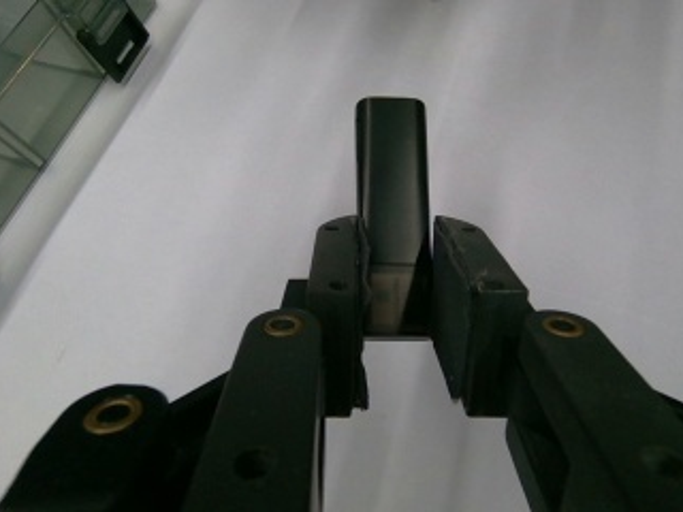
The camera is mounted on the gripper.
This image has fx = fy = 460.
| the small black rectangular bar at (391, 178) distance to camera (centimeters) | 9.8 |
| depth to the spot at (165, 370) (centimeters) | 15.2 |
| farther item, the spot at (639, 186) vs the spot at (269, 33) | spot at (269, 33) |
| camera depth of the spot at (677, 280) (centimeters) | 14.1 |
